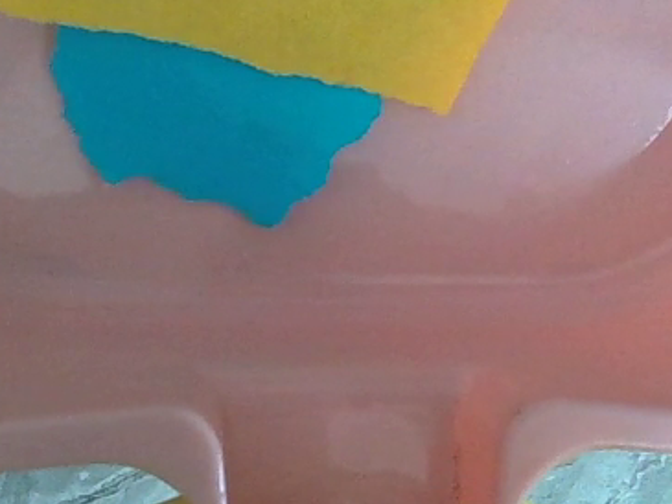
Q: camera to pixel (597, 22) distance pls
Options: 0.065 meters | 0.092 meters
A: 0.092 meters
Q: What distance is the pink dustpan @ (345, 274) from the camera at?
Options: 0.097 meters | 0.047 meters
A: 0.097 meters
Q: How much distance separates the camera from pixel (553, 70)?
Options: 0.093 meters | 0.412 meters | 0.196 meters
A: 0.093 meters
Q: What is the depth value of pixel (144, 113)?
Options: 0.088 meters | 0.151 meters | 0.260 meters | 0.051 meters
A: 0.088 meters
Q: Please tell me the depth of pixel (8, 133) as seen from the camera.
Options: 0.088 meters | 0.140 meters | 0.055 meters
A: 0.088 meters
